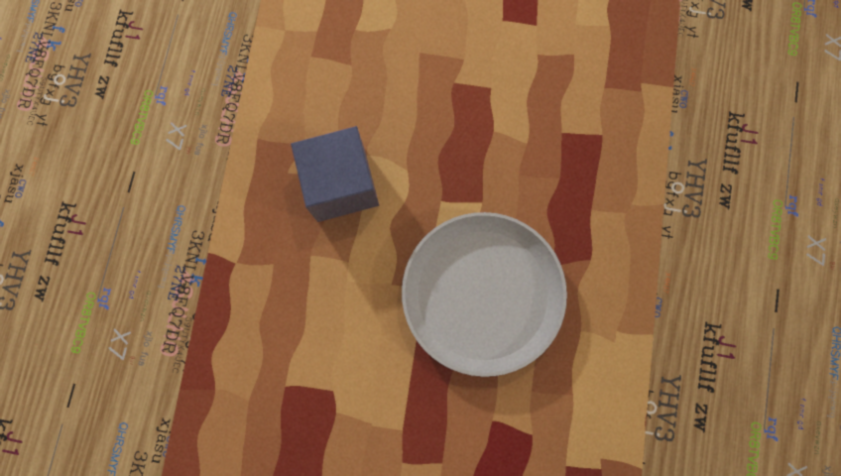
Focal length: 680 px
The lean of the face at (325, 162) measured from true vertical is 90°.
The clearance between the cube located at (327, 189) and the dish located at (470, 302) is 4.4 cm.
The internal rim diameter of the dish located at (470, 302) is 11.3 cm.
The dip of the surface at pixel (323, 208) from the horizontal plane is 90°.
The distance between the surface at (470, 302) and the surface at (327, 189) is 13.3 cm.
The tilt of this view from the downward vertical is 11°.
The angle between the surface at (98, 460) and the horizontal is 0°.
